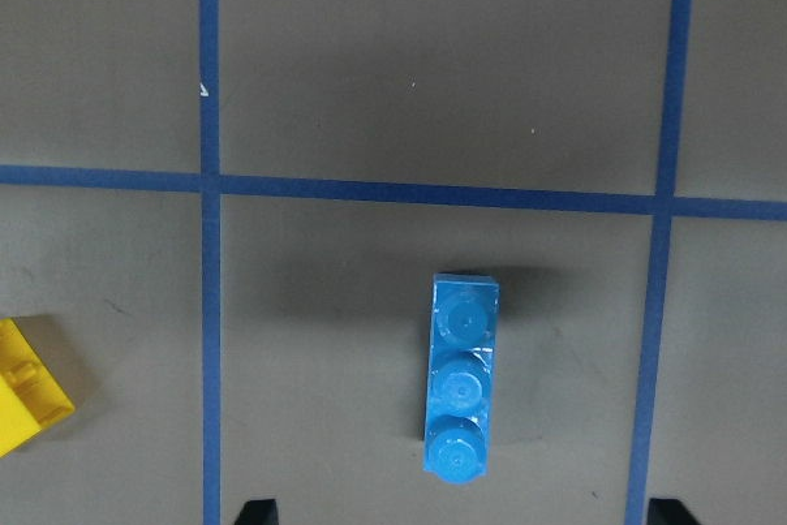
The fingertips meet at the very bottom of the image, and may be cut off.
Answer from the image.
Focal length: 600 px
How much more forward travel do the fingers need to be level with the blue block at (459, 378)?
Approx. 108 millimetres.
